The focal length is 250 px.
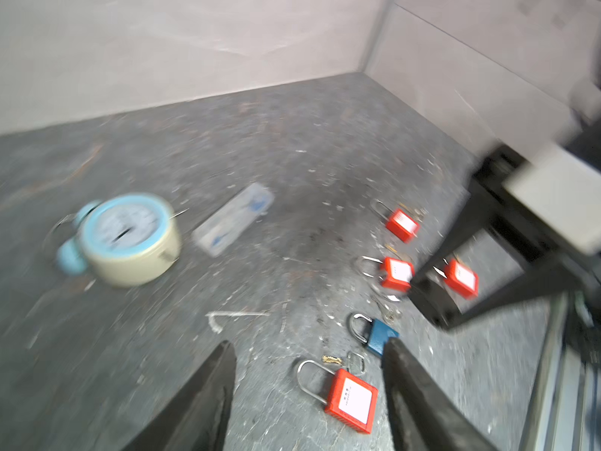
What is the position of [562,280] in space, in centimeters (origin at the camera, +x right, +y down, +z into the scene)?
(14.1, 2.7, 13.1)

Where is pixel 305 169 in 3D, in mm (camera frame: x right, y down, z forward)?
(10, -100, 472)

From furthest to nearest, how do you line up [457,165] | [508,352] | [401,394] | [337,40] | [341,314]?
[337,40]
[457,165]
[508,352]
[341,314]
[401,394]

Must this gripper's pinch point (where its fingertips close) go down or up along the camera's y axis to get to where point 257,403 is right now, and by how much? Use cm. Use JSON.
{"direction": "down", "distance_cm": 11.7}

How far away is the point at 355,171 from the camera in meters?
0.505

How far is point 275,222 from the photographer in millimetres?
387

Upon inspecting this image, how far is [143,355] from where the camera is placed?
26.0 centimetres

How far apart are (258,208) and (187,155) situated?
0.516ft

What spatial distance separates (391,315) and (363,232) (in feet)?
0.423

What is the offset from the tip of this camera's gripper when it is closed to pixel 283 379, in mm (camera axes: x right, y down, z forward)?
(-20, 106, 180)

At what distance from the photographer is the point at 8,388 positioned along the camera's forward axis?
22.8 cm

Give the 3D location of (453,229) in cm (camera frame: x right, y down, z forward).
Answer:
(10.2, 0.2, 16.4)

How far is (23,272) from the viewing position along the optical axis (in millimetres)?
275

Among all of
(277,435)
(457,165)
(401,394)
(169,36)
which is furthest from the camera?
(457,165)

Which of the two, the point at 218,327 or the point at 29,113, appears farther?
the point at 29,113

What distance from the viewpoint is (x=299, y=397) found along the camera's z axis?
271 mm

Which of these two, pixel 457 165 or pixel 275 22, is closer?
pixel 275 22

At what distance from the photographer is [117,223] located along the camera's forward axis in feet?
0.912

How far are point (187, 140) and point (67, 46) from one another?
0.185m

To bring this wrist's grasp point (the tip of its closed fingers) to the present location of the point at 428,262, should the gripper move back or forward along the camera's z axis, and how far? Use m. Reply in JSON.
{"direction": "forward", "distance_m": 0.078}

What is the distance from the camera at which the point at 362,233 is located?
0.416 m

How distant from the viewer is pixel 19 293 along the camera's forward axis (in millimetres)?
264

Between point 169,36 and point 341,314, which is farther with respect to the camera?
point 169,36

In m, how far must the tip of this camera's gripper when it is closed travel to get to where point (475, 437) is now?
0.056

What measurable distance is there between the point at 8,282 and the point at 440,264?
15.79 inches

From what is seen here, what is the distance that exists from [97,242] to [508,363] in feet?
1.710

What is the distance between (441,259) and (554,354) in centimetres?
38.7
